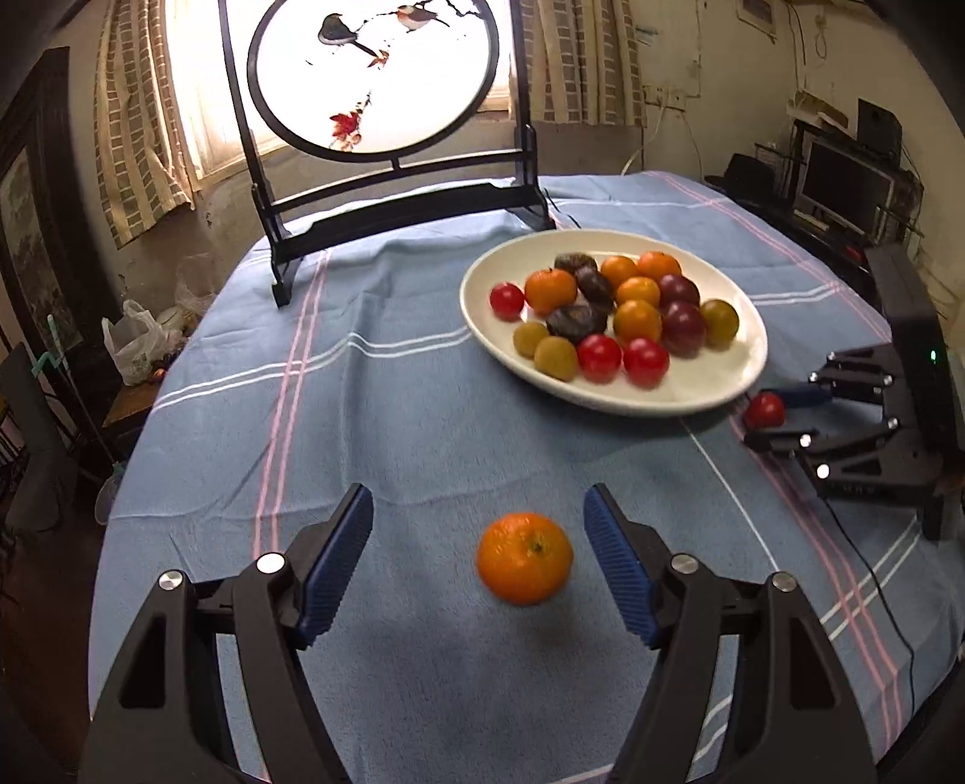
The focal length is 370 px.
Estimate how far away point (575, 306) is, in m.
0.260
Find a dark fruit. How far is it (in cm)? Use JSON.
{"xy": [685, 330], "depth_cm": 23.2}
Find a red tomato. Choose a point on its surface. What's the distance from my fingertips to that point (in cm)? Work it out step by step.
Where the fingertips would meet: at (476, 493), depth: about 13.1 cm
Red tomato: at (601, 357), depth: about 22.5 cm
Ahead = object depth - fingertip depth = 22.5 - 13.1 = 9.4 cm
Right of the fingertips: about 7.9 cm
Down from the fingertips: about -5.9 cm
Distance = sqrt(ahead^2 + right^2 + down^2) = sqrt(9.4^2 + 7.9^2 + (-5.9)^2) = 13.6 cm
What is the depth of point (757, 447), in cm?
19.0
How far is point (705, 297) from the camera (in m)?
0.294
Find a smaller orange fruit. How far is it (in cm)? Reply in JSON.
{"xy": [645, 289], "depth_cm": 25.8}
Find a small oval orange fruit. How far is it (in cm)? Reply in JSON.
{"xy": [524, 556], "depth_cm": 14.2}
